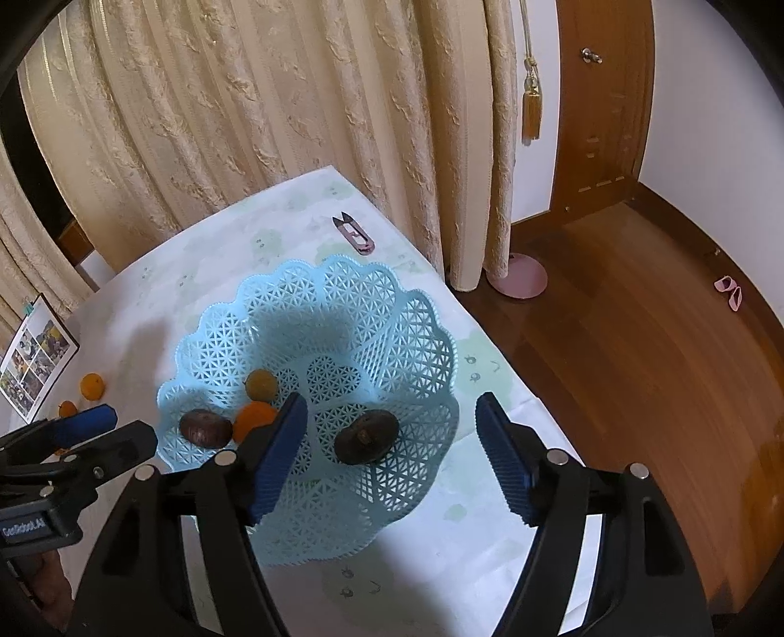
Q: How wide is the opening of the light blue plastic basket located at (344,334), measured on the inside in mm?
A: 200
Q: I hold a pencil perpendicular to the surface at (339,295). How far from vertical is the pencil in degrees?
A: 51
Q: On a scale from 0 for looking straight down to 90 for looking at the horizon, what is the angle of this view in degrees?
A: 39
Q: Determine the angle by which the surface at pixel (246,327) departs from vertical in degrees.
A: 41
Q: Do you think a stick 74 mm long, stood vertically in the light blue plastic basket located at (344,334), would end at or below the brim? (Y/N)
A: N
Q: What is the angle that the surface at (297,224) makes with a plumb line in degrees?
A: 90
